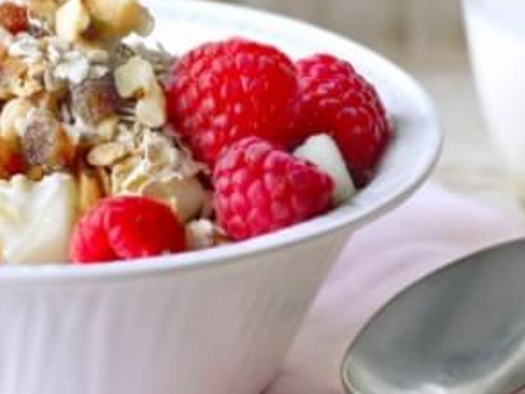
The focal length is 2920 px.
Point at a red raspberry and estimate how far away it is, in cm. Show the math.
Pixel: (232, 95)
Edges: (167, 108), (296, 85)
Span in the image = √((296 − 167)² + (108 − 85)²) = 131 px
Real span ≈ 2.4 cm
Distance = focal length × real span ÷ span in the image = 2920 × 2.4 ÷ 131 = 53.5 cm
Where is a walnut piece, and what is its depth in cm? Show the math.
Pixel: (142, 90)
Edges: (128, 59), (160, 126)
Span in the image = √((160 − 128)² + (126 − 59)²) = 74 px
Real span ≈ 1.4 cm
Distance = focal length × real span ÷ span in the image = 2920 × 1.4 ÷ 74 = 55.2 cm
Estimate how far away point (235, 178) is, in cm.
52.3
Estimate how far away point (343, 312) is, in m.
0.591
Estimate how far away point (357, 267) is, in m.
0.611
